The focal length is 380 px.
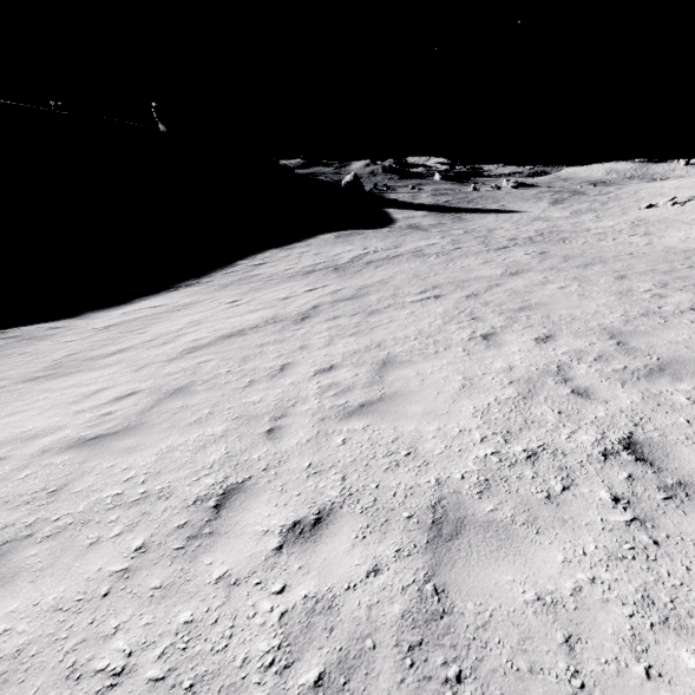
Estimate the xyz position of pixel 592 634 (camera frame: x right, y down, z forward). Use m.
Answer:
(1.44, 1.69, 2.24)

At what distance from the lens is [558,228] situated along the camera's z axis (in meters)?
26.7

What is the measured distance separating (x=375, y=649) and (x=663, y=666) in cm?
155

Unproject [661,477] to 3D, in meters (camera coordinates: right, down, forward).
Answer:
(2.79, 1.15, 3.38)

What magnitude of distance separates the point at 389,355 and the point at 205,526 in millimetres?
4772

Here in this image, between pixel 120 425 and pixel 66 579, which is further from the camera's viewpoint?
pixel 120 425

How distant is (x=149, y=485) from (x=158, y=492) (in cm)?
24

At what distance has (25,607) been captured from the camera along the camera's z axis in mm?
2904

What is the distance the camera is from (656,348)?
609 cm

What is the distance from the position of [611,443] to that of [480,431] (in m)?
1.28

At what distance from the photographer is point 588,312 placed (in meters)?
8.29

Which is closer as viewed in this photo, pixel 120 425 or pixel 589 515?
pixel 589 515

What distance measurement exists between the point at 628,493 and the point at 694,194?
36.3 m

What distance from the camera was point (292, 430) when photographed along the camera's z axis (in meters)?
5.21

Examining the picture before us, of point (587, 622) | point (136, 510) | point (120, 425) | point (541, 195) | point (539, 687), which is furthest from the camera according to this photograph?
point (541, 195)

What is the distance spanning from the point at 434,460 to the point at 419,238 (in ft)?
84.3

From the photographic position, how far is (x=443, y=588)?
263 cm

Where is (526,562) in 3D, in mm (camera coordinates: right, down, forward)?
(1295, 1550, 2742)

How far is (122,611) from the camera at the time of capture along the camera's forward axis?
2784mm

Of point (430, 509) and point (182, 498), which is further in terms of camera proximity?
point (182, 498)

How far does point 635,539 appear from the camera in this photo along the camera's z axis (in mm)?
2808

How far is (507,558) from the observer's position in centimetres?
279

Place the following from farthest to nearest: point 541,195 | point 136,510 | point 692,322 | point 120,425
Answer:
point 541,195, point 692,322, point 120,425, point 136,510
